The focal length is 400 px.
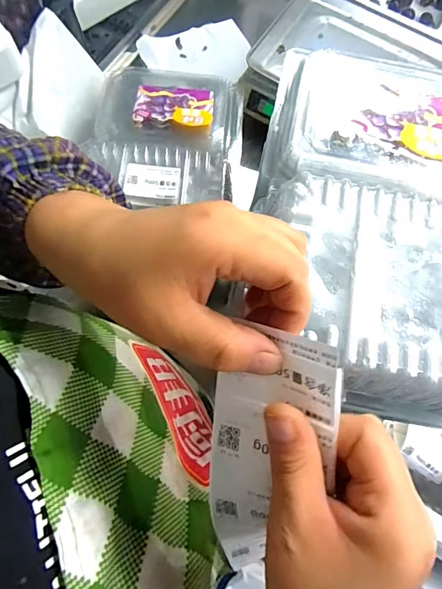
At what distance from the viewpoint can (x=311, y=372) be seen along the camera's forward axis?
0.184m

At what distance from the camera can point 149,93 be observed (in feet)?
1.701

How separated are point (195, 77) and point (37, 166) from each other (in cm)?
39.0

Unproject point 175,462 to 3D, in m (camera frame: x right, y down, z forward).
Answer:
(-0.031, 0.116, 0.309)

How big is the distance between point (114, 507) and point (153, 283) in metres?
0.142

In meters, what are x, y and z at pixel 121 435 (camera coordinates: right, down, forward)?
(-0.062, 0.086, 0.272)

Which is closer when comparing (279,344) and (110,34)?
(279,344)

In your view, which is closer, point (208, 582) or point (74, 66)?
point (208, 582)

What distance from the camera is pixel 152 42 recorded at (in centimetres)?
67.4

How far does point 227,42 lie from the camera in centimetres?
67.7

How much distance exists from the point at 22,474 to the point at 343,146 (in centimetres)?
30.6

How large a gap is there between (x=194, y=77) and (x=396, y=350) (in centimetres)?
48.7

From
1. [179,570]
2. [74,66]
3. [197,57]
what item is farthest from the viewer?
[197,57]

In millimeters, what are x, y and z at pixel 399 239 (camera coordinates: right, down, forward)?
(118, -38, 252)

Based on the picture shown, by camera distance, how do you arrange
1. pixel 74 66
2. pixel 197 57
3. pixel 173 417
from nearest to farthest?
pixel 173 417, pixel 74 66, pixel 197 57

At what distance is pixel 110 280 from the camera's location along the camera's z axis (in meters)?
0.188

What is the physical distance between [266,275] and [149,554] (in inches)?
7.04

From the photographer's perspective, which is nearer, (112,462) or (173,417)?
(112,462)

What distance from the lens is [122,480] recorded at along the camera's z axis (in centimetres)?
25.7

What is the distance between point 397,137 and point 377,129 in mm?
18

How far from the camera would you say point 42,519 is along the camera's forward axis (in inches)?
8.58

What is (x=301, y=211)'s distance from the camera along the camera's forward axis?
9.88 inches

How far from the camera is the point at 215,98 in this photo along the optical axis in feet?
1.717
